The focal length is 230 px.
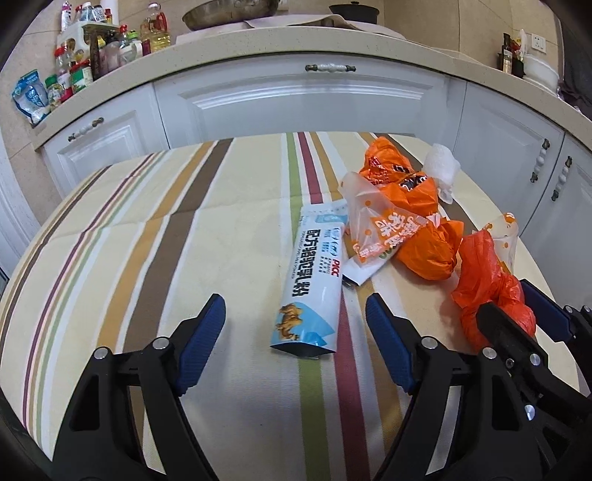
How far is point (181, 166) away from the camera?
31.2 centimetres

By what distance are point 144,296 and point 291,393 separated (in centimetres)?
13.1

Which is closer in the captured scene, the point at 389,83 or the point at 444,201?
the point at 444,201

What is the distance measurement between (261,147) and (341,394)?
1.103 feet

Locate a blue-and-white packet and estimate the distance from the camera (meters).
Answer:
[314,281], 0.127 meters

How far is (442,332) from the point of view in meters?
0.118

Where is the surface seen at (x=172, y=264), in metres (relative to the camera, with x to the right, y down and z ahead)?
(-0.104, 0.021, 0.171)

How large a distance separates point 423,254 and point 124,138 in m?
0.597

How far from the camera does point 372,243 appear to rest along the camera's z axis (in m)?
0.147

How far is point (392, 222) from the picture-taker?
0.153m

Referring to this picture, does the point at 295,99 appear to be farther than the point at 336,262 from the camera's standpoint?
Yes

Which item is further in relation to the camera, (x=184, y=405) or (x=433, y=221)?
(x=433, y=221)

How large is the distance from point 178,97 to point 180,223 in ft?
1.205

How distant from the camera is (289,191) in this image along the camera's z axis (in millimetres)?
237

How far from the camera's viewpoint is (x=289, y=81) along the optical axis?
420 mm

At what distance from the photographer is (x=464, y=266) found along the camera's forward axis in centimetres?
11.4

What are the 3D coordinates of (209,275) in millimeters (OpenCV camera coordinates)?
(-66, 27, 162)

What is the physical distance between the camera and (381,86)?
0.462 metres

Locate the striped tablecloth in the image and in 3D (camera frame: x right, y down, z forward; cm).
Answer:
(148, 237), at (-15.1, -0.2, 19.7)
